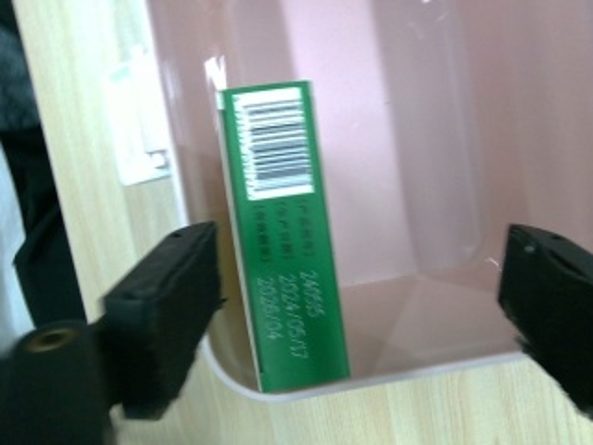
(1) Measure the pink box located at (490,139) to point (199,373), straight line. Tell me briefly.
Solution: They're about 0.25 metres apart.
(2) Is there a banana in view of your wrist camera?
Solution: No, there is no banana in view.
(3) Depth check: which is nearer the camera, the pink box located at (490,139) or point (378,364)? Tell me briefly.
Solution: Point (378,364) is nearer.
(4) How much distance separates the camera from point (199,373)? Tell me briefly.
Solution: It's 0.28 metres away.
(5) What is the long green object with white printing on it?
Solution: It is a narrow green box, which looks like product packaging.
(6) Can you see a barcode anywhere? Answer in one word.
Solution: Yes
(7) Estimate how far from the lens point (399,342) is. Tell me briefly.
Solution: 0.17 metres or so.
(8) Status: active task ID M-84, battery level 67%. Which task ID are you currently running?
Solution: I am currently running task ID M-84.
